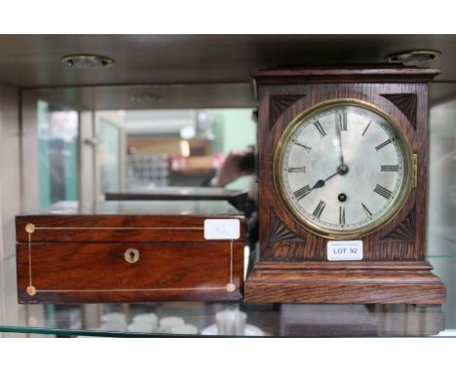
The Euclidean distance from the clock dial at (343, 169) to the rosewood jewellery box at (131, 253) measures 281mm.
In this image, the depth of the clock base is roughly 873mm.
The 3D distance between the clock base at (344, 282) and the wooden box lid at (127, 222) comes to 275mm.
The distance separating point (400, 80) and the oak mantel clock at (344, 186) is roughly 144mm.
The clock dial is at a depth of 886mm.
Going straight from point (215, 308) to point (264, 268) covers 91mm.
